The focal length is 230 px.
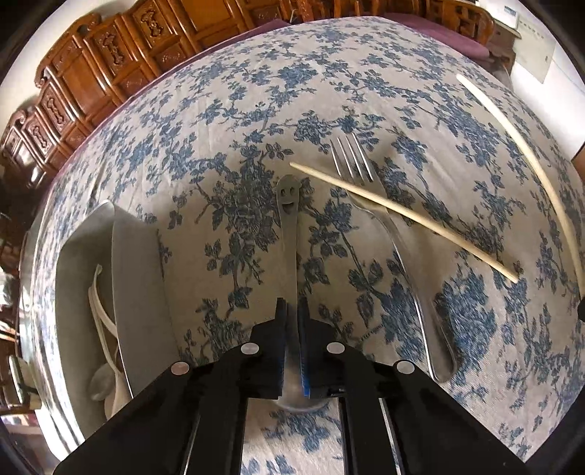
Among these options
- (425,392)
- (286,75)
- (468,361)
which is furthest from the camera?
(286,75)

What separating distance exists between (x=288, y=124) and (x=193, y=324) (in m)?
0.187

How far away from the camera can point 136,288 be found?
123 mm

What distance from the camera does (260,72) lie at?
240mm

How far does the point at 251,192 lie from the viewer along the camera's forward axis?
168mm

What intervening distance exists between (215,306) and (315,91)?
229mm

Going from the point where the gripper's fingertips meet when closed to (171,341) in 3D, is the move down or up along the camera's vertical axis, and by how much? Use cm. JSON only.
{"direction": "down", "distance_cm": 3.1}

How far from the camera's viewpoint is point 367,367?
69mm

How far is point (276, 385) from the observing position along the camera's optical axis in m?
0.065

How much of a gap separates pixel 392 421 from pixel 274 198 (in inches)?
5.98

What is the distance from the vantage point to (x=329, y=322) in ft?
0.416

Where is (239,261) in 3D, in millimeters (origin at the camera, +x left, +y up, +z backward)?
(36, -8, -151)

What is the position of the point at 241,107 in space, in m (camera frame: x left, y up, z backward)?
(0.058, 0.160, -0.214)

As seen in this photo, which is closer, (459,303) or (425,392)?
(425,392)

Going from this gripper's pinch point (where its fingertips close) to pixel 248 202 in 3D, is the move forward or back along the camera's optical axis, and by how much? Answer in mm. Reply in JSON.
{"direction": "forward", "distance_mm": 35}

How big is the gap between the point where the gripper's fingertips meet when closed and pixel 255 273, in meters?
0.034

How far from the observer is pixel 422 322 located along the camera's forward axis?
114mm

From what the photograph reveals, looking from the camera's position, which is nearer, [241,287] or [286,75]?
[241,287]

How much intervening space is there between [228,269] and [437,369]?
153 millimetres

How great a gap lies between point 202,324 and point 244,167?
12.9 centimetres

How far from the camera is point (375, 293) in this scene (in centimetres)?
12.6

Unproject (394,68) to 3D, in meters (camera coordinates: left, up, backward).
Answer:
(-0.133, 0.234, -0.199)

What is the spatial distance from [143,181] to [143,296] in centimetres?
15.5

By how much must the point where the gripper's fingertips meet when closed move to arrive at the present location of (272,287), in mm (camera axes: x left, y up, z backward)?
(12, 10, -10)

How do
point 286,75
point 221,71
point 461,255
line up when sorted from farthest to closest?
point 221,71, point 286,75, point 461,255

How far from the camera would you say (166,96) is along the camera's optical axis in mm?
288
